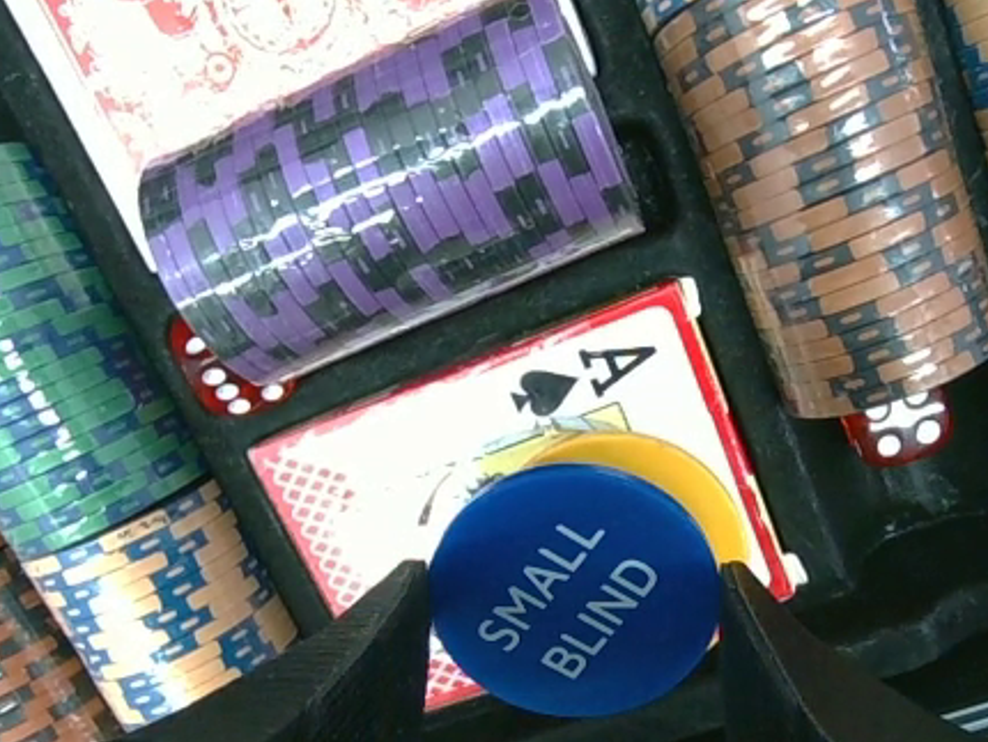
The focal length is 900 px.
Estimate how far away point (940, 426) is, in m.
0.166
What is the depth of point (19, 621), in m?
0.181
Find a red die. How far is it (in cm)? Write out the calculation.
Location: (901, 433)
Opposite edges: (855, 447), (949, 416)
Apparent size = √((949 − 855)² + (447 − 416)²) = 99 px
Actual size ≈ 1.8 cm
Depth = focal length × actual size ÷ apparent size = 900 × 1.8 ÷ 99 = 16.4 cm
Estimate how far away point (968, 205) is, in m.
0.143
